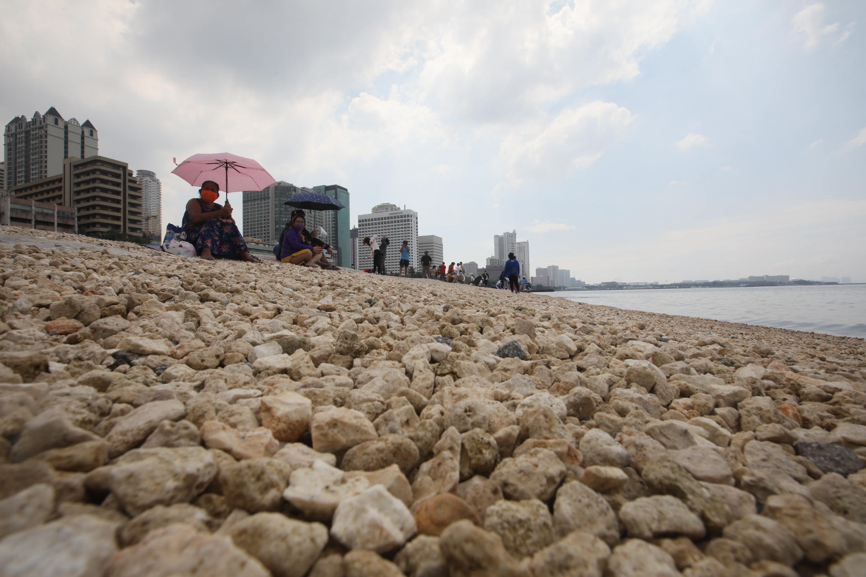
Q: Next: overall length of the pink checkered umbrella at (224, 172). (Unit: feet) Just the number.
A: 3.6
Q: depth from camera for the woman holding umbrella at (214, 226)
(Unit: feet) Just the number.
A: 13.6
